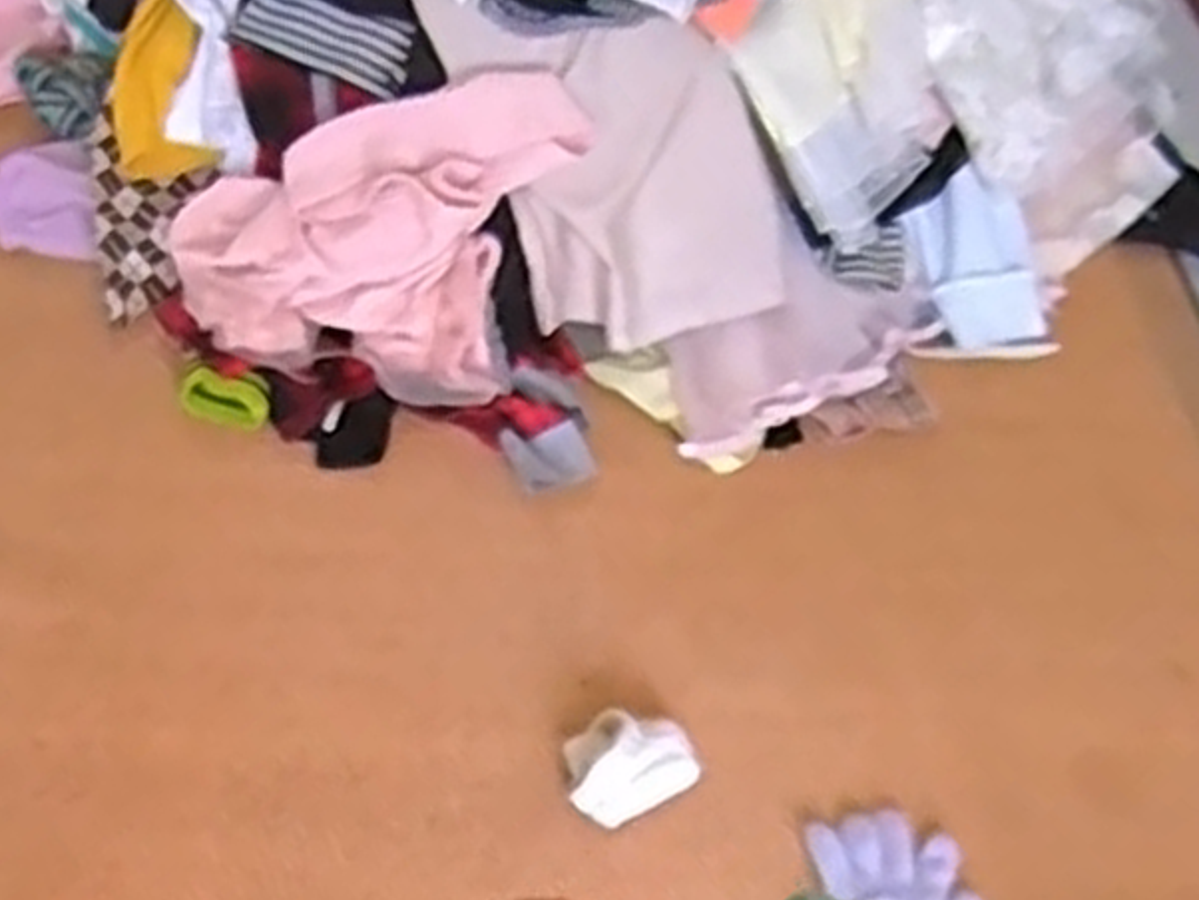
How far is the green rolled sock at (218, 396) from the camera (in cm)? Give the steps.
Edges: (178, 386), (270, 407)
Real size ≈ 7.3 cm
Apparent size = √((270 − 178)² + (407 − 386)²) = 94 px
Focal length ≈ 1470 px
Distance from the camera = focal length × real size ÷ apparent size = 1470 × 7.3 ÷ 94 = 114.2 cm
